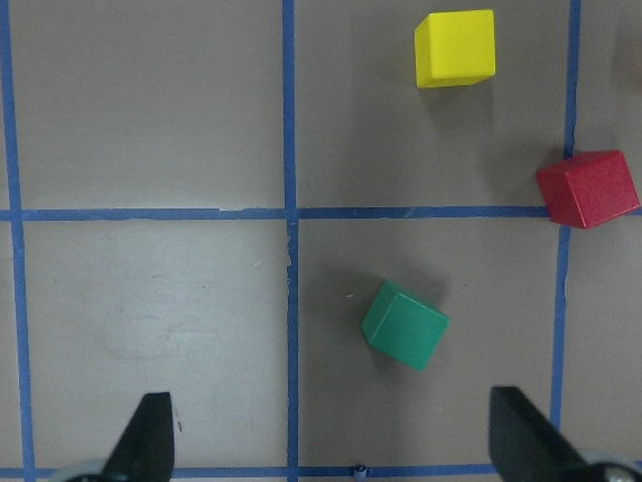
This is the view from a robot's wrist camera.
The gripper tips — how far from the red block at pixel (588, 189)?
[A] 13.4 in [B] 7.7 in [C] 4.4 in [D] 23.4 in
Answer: A
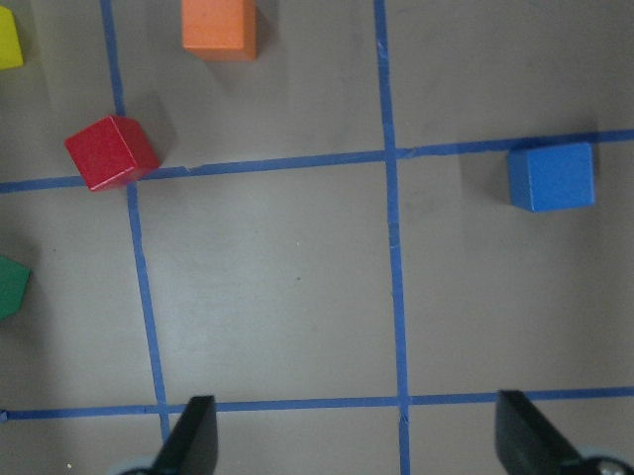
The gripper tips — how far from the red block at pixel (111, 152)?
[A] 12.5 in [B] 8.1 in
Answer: A
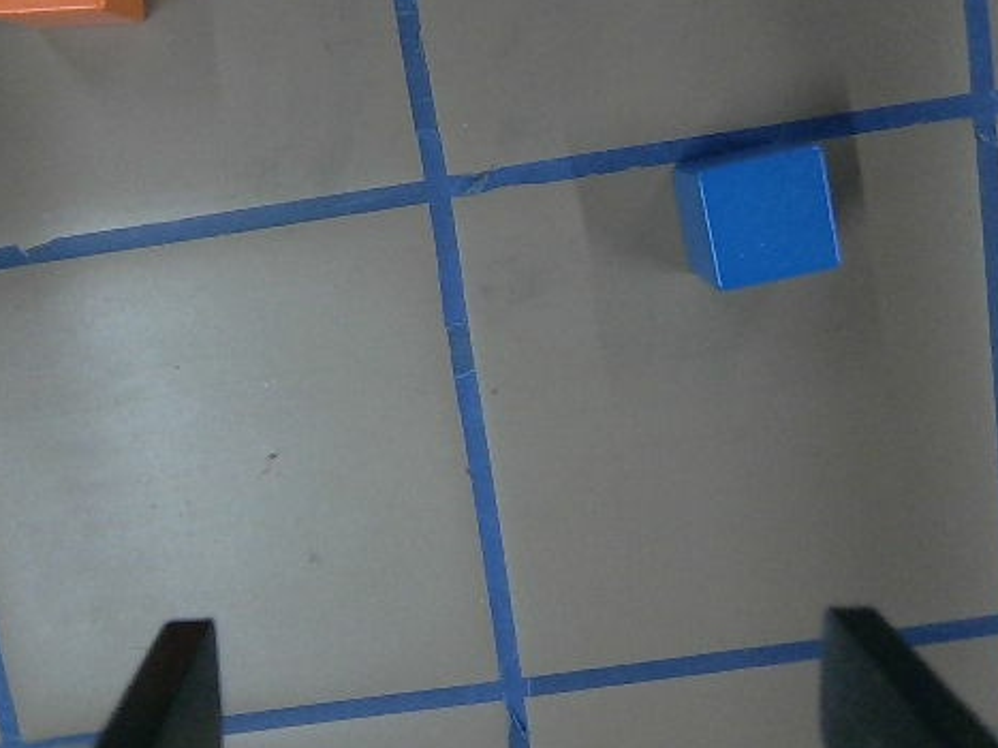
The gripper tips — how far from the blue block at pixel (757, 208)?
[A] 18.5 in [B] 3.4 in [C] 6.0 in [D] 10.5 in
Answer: D
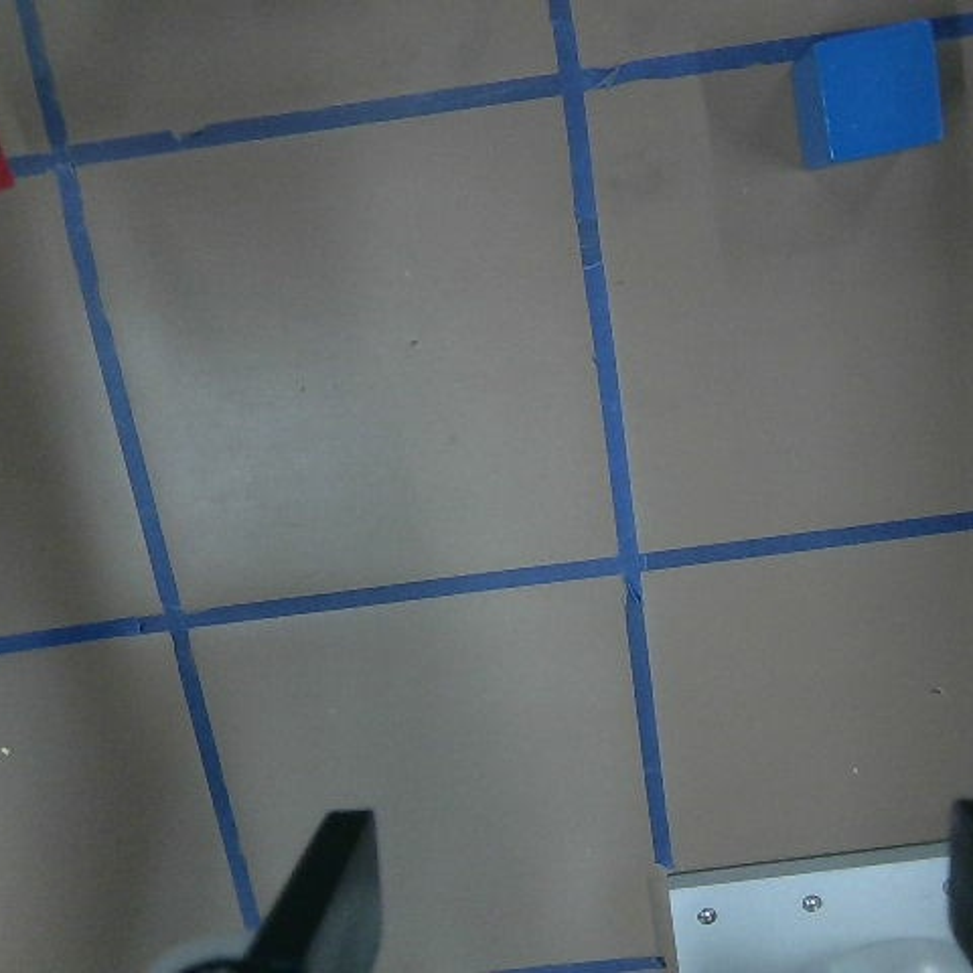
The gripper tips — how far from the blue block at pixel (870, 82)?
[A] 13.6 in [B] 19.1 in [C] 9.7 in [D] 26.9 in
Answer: A
